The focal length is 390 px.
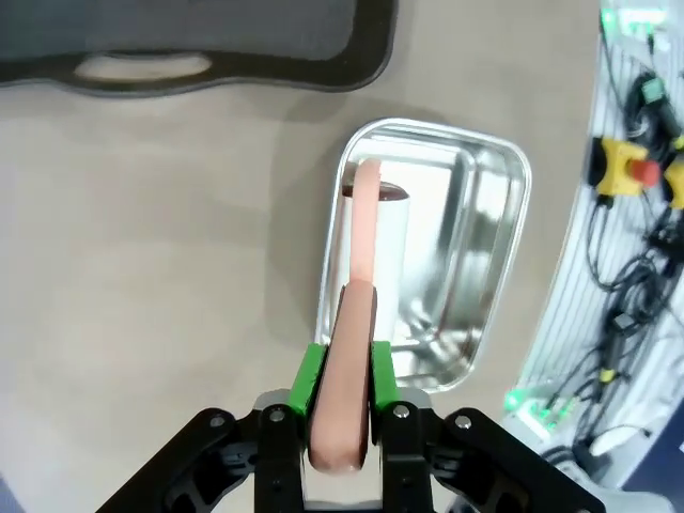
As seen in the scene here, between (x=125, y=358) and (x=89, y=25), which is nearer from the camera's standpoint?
(x=89, y=25)

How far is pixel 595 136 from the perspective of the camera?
471mm

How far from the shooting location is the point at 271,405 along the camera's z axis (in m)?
0.11

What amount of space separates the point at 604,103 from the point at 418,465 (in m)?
0.60

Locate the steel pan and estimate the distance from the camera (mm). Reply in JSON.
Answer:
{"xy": [486, 268], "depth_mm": 268}

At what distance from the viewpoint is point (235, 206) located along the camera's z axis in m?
0.25

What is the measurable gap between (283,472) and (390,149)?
0.22 meters

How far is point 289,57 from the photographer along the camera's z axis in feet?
0.70

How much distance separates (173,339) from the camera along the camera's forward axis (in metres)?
0.27

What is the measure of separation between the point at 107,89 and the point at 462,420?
218mm

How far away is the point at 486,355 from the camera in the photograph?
14.25 inches

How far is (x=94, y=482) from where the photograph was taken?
30.7cm

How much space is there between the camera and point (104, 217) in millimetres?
225

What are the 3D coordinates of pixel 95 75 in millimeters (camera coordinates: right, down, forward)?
(-154, -117, 189)

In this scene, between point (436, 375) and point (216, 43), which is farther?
point (436, 375)

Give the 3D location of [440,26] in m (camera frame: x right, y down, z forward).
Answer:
(0.069, -0.164, 0.229)

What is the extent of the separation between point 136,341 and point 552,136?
0.38 metres

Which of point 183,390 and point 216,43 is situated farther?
point 183,390
